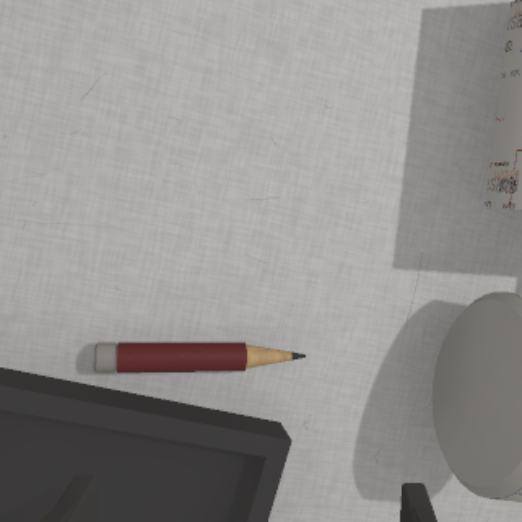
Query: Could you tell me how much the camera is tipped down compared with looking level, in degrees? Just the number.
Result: 76
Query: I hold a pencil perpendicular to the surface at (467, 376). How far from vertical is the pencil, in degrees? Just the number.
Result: 90
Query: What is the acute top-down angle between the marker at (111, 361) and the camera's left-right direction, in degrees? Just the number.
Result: 4
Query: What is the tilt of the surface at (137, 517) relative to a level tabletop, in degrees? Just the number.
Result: 0
